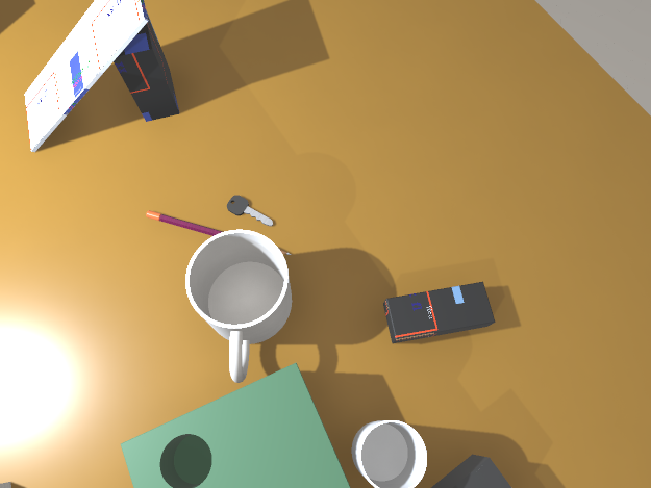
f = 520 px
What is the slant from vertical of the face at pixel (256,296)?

around 90 deg

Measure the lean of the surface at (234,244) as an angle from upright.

around 0 deg

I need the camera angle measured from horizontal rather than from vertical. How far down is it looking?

around 71 deg

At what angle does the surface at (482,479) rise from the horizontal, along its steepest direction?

around 0 deg

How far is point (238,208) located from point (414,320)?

around 7.8 in

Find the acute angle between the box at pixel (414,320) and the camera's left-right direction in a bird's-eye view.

around 10 deg

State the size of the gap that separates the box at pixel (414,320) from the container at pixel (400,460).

around 2.6 in

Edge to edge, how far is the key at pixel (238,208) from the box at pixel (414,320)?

around 5.1 in

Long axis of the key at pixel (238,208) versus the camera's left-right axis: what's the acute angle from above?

around 30 deg

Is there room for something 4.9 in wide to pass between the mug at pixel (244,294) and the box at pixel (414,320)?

no

